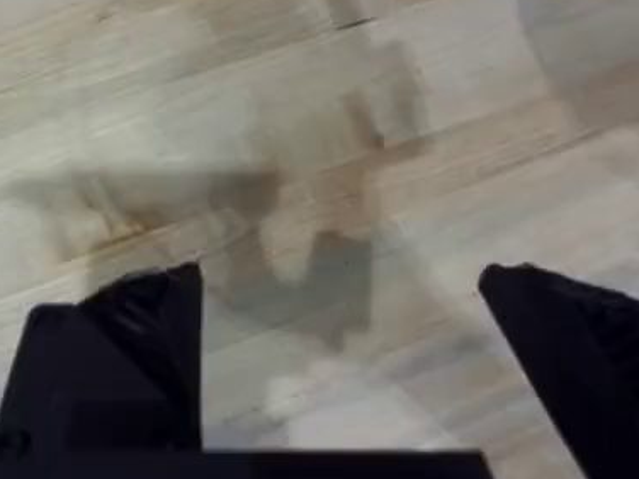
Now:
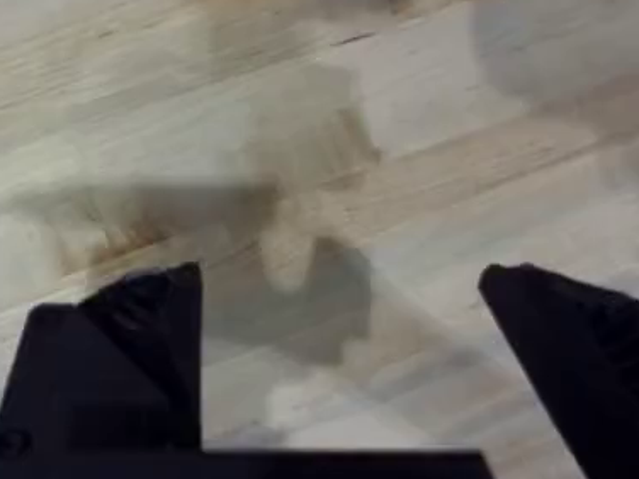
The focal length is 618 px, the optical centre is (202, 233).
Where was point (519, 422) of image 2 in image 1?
[520, 408]
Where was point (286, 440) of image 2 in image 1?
[286, 429]
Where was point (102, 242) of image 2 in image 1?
[102, 228]
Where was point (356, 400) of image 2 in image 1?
[356, 387]
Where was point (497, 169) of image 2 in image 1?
[500, 155]
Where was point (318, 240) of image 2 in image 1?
[319, 228]
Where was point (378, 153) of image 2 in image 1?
[380, 140]
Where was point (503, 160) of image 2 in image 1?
[507, 146]
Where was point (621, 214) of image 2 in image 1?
[624, 202]
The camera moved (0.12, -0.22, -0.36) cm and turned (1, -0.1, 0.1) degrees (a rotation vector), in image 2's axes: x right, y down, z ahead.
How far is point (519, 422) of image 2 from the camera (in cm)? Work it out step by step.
Same point in image 1: (520, 408)
Lens distortion: small
Without the rotation = (520, 408) rotated by (-1, 0.1, -0.1) degrees = (523, 419)
Parallax in x = 523 - 519 = 4 px, too small to triangulate
Estimated depth: about 45.0 cm
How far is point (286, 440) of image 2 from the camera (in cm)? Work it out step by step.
Same point in image 1: (286, 429)
Lens distortion: small
Without the rotation = (286, 429) rotated by (-1, 0.1, -0.1) degrees = (288, 441)
Parallax in x = 288 - 286 = 2 px, too small to triangulate
Estimated depth: about 43.0 cm
